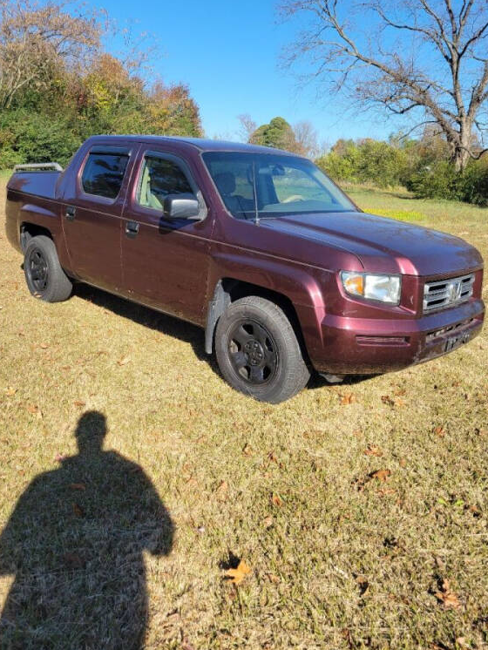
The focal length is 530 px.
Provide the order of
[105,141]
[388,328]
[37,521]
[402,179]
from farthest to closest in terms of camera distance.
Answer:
[402,179] > [105,141] > [388,328] > [37,521]

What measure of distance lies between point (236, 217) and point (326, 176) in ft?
5.47

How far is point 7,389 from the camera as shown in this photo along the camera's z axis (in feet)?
13.2

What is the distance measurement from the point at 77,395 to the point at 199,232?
5.11ft

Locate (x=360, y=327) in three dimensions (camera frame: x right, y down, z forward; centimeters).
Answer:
(74, 1, 334)

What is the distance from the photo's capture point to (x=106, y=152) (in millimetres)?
5026

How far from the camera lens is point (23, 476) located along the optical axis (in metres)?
3.02

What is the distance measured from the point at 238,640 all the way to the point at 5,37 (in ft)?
109

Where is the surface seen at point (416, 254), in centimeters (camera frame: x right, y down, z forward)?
(114, -47, 350)

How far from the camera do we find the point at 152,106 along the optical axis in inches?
1454

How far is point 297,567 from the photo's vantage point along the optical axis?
244 centimetres

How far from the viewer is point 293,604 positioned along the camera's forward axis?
2.24 metres

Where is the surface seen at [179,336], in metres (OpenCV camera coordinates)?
(-0.66, 0.12, 5.35)

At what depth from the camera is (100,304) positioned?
6300mm

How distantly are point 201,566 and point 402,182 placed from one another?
126ft

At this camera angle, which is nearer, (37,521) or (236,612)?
(236,612)

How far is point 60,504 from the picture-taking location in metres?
2.80

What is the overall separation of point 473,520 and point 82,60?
34820 millimetres

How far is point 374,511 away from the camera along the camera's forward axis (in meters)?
2.83

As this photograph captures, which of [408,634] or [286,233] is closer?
[408,634]

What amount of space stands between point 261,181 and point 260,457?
2345 millimetres

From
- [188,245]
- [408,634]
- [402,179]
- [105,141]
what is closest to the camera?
[408,634]

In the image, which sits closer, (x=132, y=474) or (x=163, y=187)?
(x=132, y=474)
